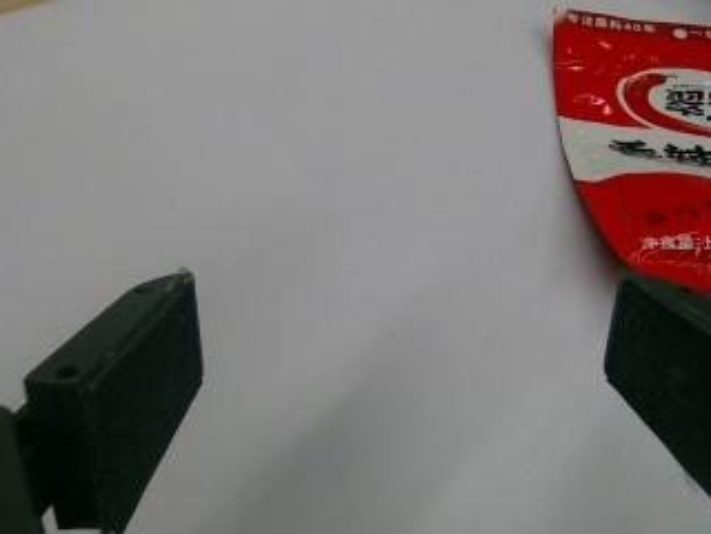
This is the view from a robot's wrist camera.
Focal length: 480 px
I'd like the distance from the camera to the point at 558,432. Use a full sentence.
Measured from the camera, the point at 558,432 is 15.4 cm away.

What's the straight distance from the point at 492,361 over to the point at 616,105? Use a full sentence.
The segment joining the point at 492,361 and the point at 616,105 has a length of 18.1 cm.

distance the point at 465,374 and the point at 558,432
Use a full sentence.
Measured in 3D, the distance from the point at 465,374 to the point at 558,432 is 3.4 cm.

Say the depth of the point at 458,110. Use a full sentence.
Measured from the camera, the point at 458,110 is 25.9 cm away.

what is distance between the point at 569,419 and the point at 167,472
Use a full sentence.
The segment joining the point at 569,419 and the point at 167,472 has a length of 12.7 cm.

The point at 465,374 is how far from the camera? Tell me briefly.
The point at 465,374 is at a depth of 16.5 cm.

